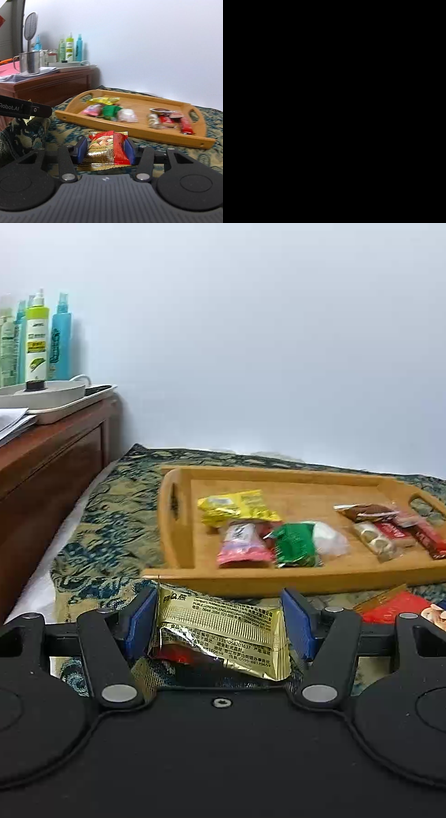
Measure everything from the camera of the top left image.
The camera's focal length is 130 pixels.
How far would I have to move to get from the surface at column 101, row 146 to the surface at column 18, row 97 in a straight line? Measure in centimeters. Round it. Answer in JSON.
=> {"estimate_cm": 35}
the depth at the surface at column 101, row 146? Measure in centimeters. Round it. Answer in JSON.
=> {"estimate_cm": 13}
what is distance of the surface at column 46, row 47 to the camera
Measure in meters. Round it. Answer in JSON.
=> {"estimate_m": 0.88}
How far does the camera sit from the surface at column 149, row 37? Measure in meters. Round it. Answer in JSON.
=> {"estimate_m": 0.58}
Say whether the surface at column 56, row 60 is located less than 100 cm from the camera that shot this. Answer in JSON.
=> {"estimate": true}
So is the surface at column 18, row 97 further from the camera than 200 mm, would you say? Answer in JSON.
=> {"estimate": true}
